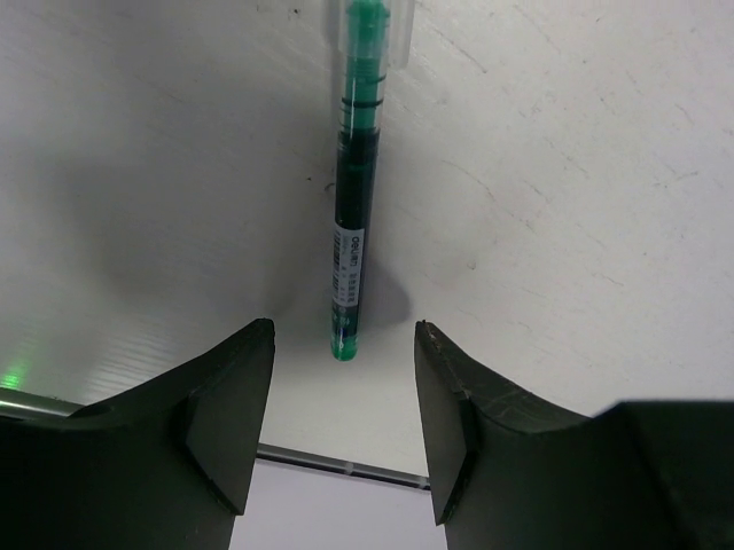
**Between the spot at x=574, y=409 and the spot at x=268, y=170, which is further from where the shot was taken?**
The spot at x=574, y=409

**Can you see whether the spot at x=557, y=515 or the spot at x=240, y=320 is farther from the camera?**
The spot at x=240, y=320

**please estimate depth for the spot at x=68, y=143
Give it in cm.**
About 10.4 cm

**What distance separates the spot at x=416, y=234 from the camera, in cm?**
About 13.4 cm

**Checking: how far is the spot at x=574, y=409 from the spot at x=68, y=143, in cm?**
About 23.3 cm

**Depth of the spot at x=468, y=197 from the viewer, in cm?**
About 12.7 cm

